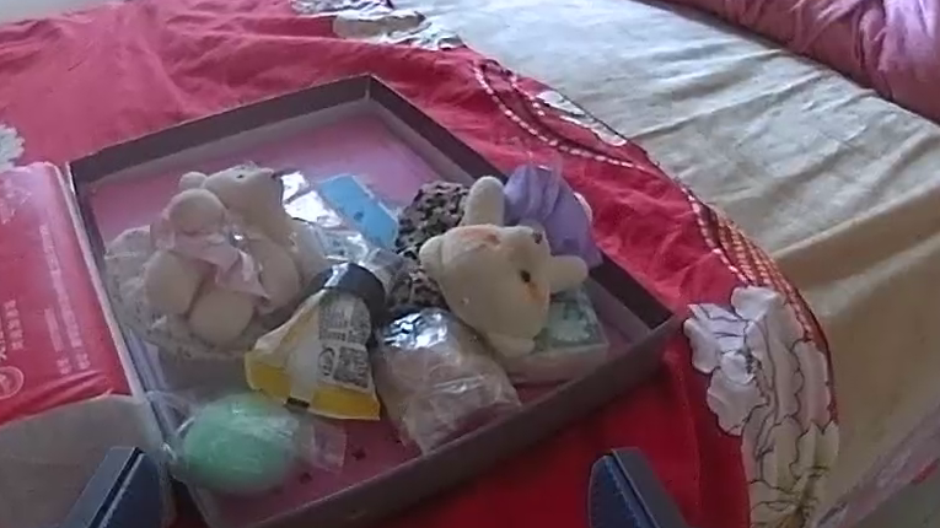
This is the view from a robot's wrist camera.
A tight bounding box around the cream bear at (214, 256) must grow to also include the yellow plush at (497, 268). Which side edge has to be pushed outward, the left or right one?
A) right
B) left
A)
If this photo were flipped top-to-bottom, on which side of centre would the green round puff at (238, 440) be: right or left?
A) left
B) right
A)
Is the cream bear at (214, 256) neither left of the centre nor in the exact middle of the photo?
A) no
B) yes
A)
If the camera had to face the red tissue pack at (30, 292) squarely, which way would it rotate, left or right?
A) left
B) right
A)
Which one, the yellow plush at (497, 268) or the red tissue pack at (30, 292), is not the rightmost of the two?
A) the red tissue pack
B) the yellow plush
A)
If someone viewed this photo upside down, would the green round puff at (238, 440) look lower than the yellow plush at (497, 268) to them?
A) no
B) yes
A)
